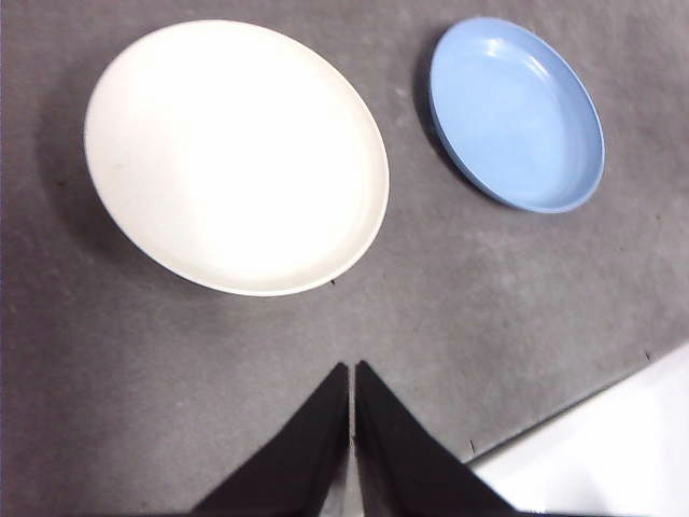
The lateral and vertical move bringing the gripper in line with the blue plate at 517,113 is 16.2 centimeters right and 3.6 centimeters up.
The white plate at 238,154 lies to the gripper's left.
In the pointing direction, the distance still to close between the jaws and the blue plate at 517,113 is 40.0 centimeters.
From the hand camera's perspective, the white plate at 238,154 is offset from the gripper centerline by 1.9 centimeters up.
